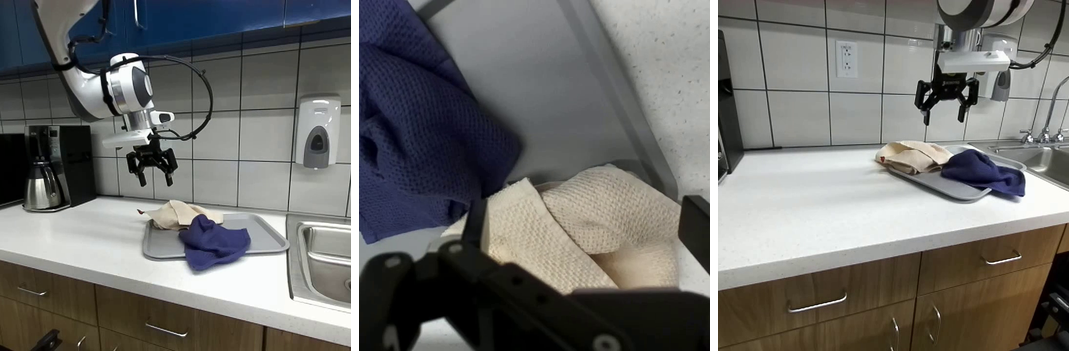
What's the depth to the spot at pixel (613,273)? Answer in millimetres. Around 372 millimeters
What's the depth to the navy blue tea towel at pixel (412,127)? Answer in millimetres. Around 259 millimeters
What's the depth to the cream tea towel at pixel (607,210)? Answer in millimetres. Around 306 millimeters
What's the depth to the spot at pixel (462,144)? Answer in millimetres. Around 294 millimeters
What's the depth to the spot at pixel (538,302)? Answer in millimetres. Around 83 millimeters
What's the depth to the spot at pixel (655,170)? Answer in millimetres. Around 338 millimeters
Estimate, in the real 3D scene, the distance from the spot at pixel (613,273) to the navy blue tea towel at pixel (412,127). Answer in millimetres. Around 246 millimeters
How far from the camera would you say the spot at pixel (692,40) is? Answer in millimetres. Around 286 millimeters
